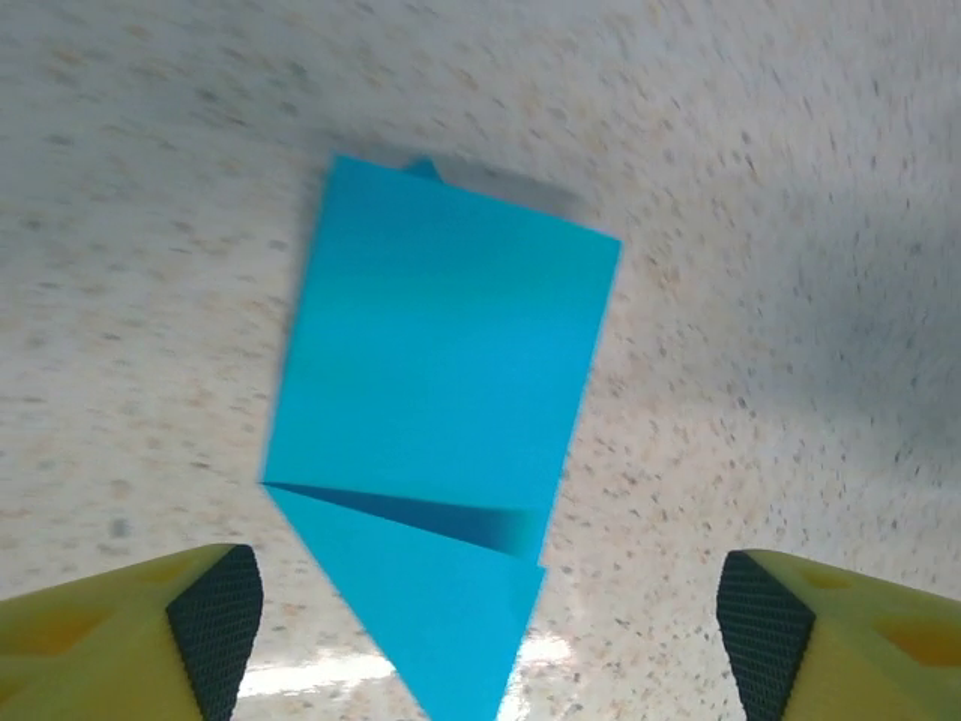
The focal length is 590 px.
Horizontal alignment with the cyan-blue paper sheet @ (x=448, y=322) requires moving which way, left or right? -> Left
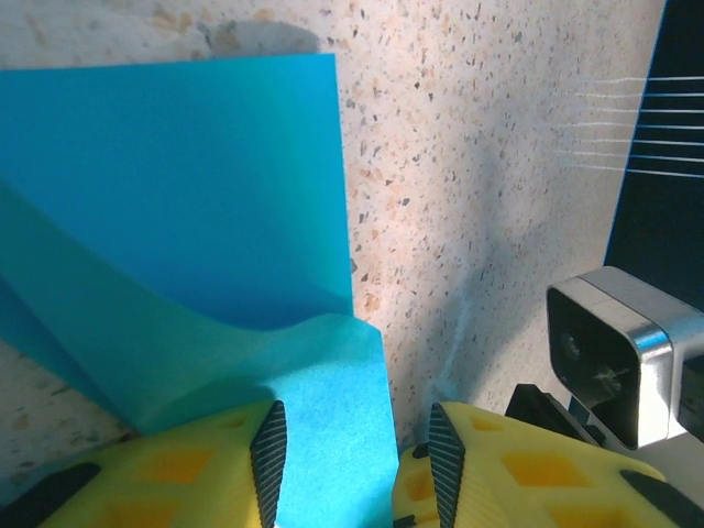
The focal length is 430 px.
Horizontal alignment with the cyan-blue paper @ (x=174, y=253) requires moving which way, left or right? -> Left
